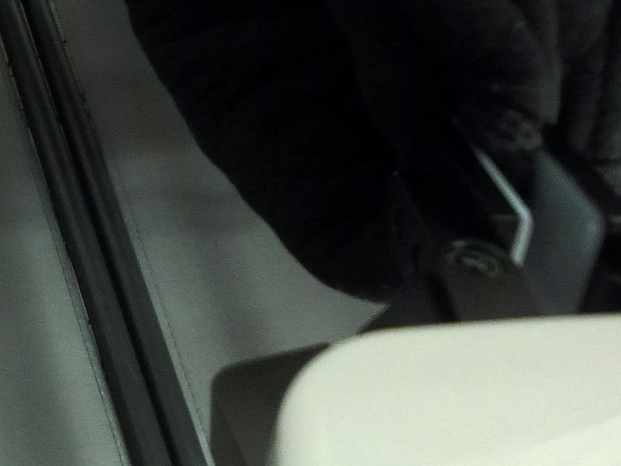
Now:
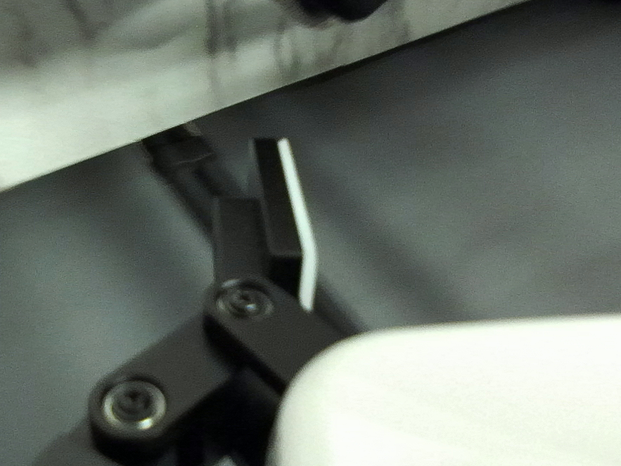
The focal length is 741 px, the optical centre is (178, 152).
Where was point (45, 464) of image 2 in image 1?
on the gripper
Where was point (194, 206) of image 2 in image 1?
[6, 34]
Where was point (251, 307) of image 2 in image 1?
on the gripper
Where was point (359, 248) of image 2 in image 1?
[147, 122]
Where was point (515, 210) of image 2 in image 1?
hidden
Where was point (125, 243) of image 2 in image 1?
out of view
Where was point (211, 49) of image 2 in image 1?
out of view
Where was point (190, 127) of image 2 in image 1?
out of view
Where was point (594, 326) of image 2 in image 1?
on the gripper
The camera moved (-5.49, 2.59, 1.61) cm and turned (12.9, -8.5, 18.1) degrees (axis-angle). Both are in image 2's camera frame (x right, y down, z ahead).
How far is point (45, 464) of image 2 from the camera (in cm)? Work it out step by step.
Same point in image 1: it moves with the camera, so can't triangulate
Depth ≈ 9.0 cm
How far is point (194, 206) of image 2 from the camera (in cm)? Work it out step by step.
Same point in image 1: (6, 34)
Lens distortion: small
With the camera's turn undone = (6, 34) rotated by (-12.9, 8.5, -18.1) degrees = (117, 241)
Disparity in x = 117 − 194 = -77 px
Pixels from centre = 117 − 178 = -61 px
Depth = (focal length × move right − pixels from centre × move ahead) ÷ disparity = (741 × (-5.49) − (-61) × 1.61) ÷ (-77) = (-4068.09 − (-98.21)) ÷ (-77) = -3969.88 ÷ (-77) = 51.6 cm
